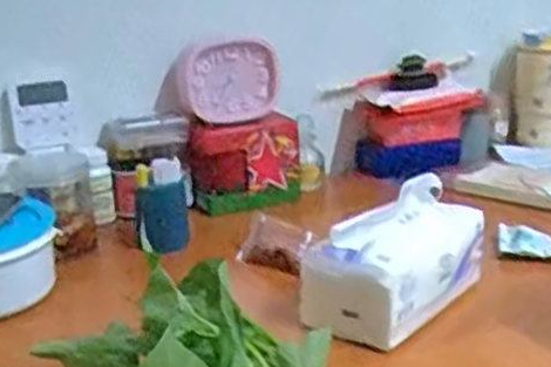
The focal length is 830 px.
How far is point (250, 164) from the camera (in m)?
1.01
